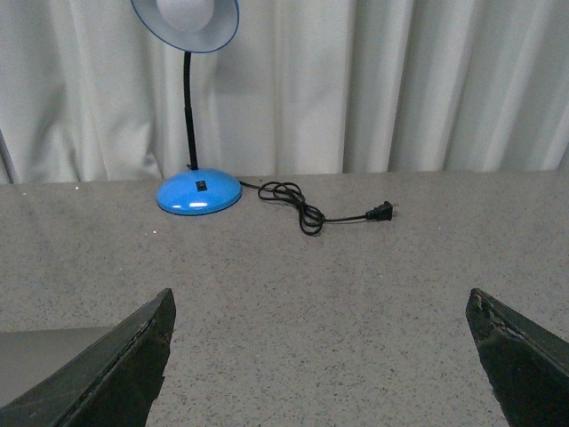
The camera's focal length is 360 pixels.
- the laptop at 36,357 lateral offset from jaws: left: 230mm
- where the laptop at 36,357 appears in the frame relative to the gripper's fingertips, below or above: below
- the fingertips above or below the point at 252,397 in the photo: above
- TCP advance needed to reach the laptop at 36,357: 131mm
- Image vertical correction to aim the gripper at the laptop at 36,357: down
